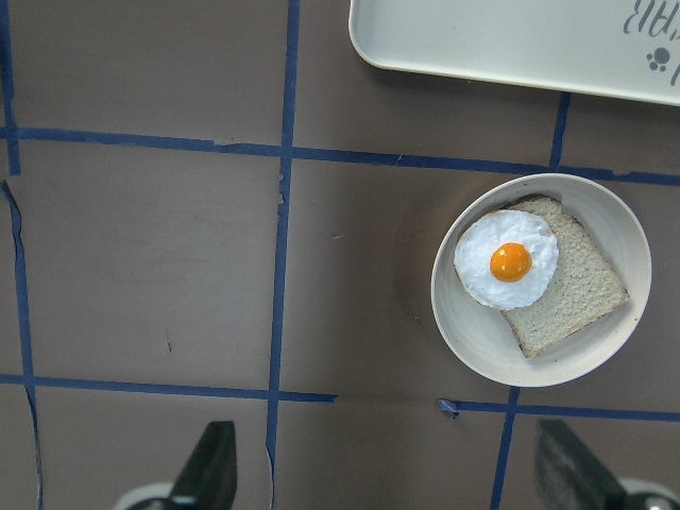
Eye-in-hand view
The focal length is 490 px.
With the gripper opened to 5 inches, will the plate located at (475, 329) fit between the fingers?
No

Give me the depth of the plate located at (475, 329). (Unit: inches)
Approximately 18.7 inches

